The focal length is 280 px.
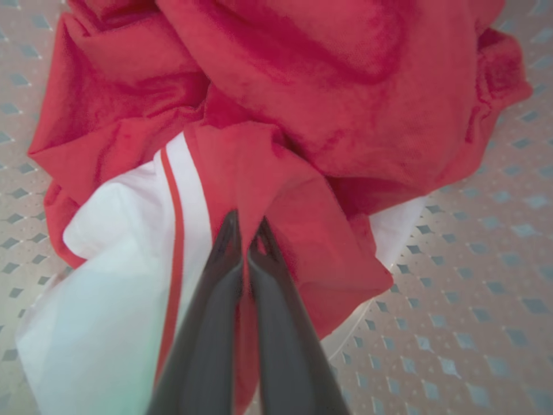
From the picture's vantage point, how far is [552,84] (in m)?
0.107

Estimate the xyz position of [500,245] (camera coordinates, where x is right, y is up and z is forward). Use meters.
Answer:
(0.085, -0.014, 0.112)

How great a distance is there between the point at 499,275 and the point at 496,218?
0.074 feet

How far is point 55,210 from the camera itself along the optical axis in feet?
0.481

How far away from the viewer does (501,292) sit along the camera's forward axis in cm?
10.7

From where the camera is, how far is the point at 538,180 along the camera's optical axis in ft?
0.345

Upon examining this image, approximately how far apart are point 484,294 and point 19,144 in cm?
21.3

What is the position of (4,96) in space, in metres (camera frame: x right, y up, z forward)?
(-0.119, 0.049, 0.108)

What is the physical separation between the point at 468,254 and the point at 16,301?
21.0 centimetres

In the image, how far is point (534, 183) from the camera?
106 mm

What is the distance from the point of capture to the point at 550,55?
107mm

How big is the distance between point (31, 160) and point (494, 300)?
0.214 meters

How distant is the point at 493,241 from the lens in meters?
0.115

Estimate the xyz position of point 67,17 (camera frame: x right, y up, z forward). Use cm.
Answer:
(-9.8, 8.9, 11.7)

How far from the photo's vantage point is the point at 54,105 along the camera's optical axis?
12.8 cm

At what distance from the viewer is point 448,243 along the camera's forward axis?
13.5 cm

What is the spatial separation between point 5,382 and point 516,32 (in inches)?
10.35
